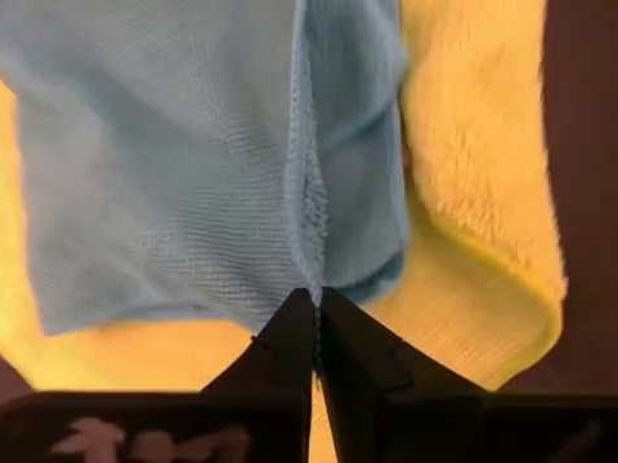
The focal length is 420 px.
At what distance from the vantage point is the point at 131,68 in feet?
0.471

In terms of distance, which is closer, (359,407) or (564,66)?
(359,407)

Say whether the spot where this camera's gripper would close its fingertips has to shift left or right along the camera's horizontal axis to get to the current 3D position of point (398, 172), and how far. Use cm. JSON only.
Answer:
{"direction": "right", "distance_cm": 2.7}

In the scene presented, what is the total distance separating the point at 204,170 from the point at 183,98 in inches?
1.04

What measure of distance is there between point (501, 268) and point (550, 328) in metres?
0.026

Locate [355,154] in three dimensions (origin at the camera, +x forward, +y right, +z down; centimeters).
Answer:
(13.3, 1.4, -2.4)

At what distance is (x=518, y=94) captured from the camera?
0.435 feet

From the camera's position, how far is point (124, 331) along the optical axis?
0.165 meters

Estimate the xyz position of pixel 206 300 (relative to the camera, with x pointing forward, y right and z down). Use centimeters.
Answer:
(14.3, -3.6, 2.4)

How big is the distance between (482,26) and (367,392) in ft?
0.376

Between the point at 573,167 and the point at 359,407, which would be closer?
the point at 359,407

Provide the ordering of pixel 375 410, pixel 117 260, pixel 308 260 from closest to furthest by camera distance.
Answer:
pixel 375 410
pixel 308 260
pixel 117 260

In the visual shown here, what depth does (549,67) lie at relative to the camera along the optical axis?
136 mm

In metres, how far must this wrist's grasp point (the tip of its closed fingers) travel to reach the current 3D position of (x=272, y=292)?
0.025

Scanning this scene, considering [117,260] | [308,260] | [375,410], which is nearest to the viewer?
[375,410]

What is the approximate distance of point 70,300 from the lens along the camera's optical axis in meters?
0.156

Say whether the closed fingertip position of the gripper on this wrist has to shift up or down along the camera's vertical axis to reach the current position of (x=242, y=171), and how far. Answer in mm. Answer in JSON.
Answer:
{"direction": "up", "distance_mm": 38}

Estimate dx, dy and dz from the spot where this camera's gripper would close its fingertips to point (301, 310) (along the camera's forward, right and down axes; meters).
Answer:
(-0.020, -0.002, -0.002)

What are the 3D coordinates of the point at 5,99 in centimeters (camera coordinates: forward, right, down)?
(16.2, -12.7, -5.5)

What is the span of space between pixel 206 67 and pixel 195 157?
0.100ft

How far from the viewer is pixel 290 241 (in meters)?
0.128

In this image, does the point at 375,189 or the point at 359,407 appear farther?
the point at 375,189

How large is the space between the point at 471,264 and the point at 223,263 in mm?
79

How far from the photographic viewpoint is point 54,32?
5.74 inches

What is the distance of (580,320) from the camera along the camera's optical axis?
0.140m

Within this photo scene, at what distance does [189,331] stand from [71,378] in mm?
63

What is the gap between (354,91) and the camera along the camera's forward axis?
0.423 ft
